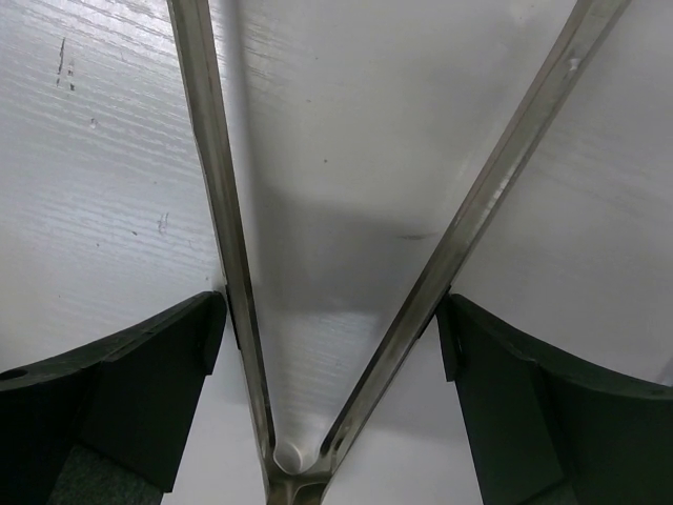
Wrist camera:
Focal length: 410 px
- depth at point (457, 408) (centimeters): 16.9
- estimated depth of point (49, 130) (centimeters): 13.0
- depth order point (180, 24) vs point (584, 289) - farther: point (584, 289)
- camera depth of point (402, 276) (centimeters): 14.6
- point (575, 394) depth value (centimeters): 6.5
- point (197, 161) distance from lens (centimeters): 13.2
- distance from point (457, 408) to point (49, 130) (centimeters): 17.9
